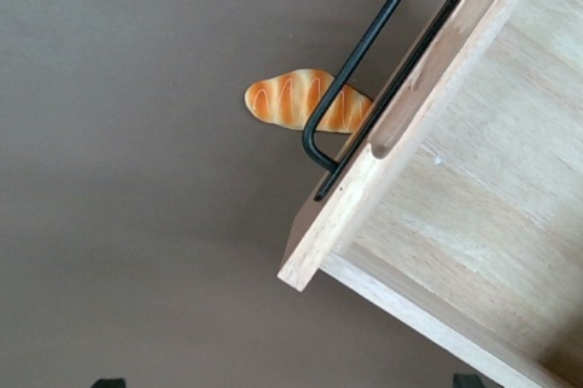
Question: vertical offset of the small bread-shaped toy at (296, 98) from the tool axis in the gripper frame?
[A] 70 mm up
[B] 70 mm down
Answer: [A]

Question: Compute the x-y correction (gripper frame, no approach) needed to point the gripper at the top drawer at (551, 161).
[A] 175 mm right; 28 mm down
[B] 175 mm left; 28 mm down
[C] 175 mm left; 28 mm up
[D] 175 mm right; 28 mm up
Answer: [D]

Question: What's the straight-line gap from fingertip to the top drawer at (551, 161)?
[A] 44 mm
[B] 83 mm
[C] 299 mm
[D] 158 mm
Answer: [C]

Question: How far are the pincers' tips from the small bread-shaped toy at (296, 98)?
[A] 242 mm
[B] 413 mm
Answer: [B]

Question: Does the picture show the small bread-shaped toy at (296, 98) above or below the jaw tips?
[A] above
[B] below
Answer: [A]

